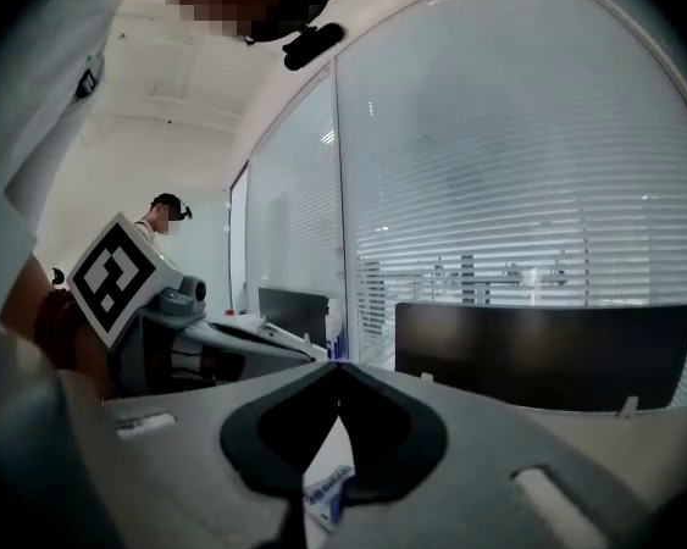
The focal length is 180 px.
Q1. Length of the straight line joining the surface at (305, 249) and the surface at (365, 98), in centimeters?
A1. Roughly 71.8 centimeters

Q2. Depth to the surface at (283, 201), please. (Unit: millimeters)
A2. Roughly 1018 millimeters

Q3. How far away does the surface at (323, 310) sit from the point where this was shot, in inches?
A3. Roughly 29.7 inches

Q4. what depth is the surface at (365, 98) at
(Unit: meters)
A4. Roughly 0.561 meters

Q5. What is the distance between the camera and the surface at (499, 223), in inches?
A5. Roughly 13.3 inches

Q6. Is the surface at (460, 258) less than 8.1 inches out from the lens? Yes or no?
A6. No

